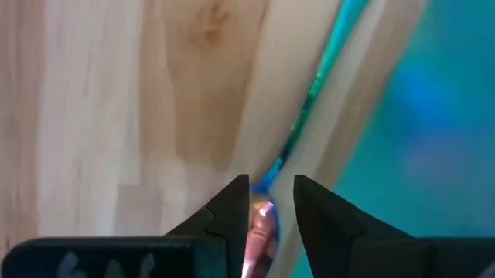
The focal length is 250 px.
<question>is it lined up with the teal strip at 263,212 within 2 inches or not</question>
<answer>Yes.</answer>
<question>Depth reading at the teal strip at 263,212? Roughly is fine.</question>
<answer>Approx. 5 inches.</answer>
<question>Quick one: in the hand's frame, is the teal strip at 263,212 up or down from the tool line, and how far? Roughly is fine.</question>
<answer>Down: 1 inch.</answer>
